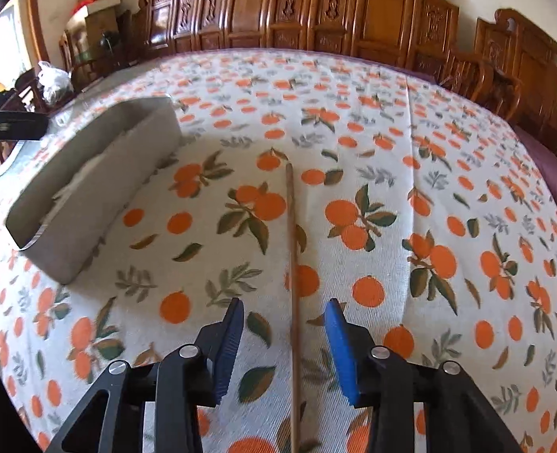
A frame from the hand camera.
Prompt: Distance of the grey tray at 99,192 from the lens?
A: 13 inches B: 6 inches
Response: B: 6 inches

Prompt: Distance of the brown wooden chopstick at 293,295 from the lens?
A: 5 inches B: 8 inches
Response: A: 5 inches

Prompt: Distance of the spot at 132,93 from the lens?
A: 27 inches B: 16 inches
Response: B: 16 inches

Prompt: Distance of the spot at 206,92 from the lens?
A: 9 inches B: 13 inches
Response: B: 13 inches

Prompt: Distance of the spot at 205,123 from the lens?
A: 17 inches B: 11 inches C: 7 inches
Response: B: 11 inches

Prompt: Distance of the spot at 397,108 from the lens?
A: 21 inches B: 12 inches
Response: B: 12 inches

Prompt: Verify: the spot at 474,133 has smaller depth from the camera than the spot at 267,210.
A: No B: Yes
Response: A: No

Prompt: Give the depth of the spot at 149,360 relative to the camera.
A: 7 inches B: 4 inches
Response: B: 4 inches

